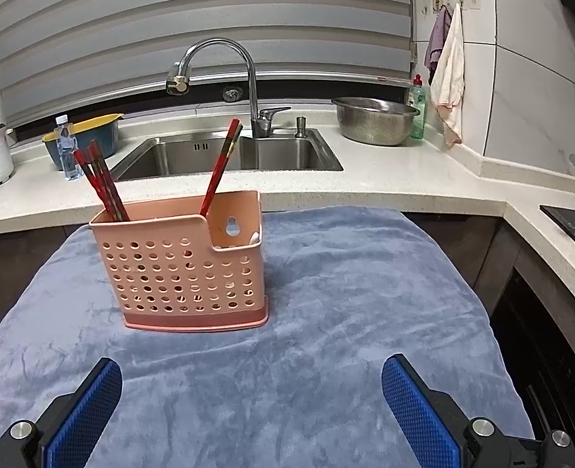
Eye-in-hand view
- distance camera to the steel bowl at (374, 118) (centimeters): 85
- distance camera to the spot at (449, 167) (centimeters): 77
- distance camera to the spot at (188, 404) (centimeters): 27
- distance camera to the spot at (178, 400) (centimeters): 27
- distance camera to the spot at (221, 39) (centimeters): 78
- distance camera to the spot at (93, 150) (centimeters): 32
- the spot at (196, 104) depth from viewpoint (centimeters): 109
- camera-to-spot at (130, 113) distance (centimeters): 107
